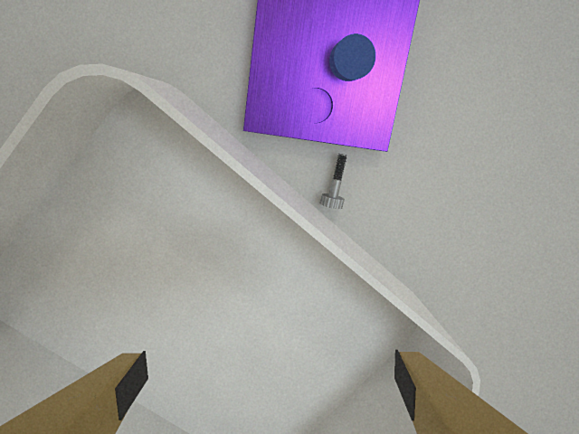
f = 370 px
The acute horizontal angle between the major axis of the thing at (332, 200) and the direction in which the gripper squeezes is 77°.
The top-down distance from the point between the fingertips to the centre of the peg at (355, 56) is 11 centimetres.
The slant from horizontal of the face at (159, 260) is 0°.
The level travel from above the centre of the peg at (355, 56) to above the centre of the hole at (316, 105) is 3 centimetres.
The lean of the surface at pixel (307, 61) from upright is 90°.
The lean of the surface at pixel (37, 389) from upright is 0°.
